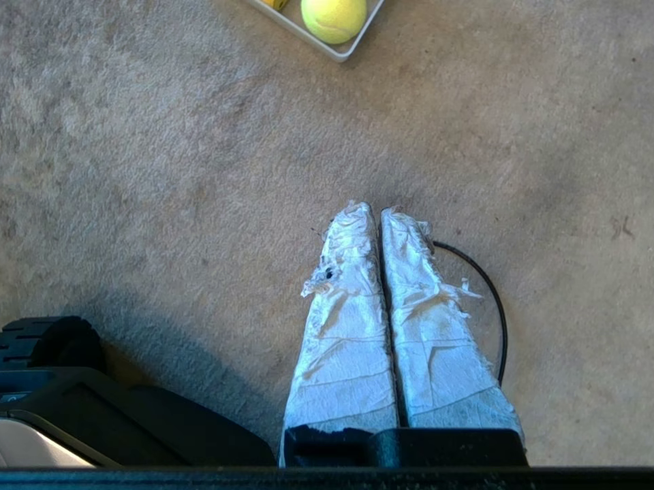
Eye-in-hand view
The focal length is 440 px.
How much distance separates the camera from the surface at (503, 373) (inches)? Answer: 20.7 inches
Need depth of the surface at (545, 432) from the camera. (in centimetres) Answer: 54.5 centimetres
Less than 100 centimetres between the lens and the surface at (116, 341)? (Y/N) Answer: Y
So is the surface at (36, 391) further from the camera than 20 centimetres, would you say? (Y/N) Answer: Y
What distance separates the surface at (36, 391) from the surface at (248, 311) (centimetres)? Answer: 24.3 centimetres
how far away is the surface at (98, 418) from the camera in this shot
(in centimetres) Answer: 32.4 centimetres
